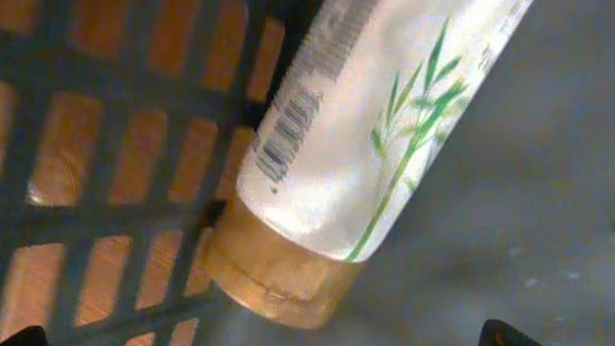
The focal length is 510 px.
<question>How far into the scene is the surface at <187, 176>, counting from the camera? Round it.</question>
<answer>15 cm.</answer>
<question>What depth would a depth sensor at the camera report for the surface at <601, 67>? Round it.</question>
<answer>16 cm.</answer>
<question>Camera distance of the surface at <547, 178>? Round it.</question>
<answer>16 cm.</answer>
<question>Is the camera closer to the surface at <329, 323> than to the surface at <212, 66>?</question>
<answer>No.</answer>
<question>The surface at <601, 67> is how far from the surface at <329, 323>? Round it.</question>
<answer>12 cm.</answer>
